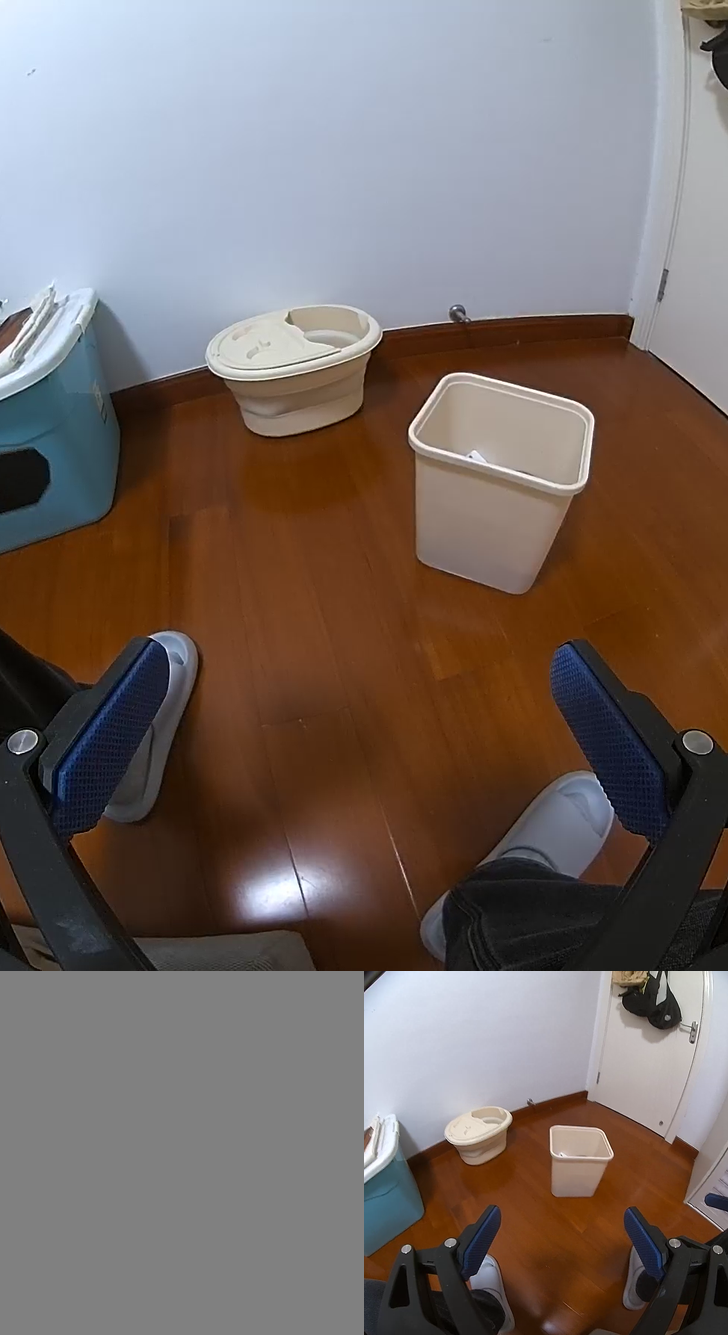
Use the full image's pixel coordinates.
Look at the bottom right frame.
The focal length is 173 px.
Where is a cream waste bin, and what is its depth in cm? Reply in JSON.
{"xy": [579, 1161], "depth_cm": 62.2}
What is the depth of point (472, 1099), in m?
0.918
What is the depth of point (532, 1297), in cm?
44.8
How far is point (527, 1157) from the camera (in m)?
0.969
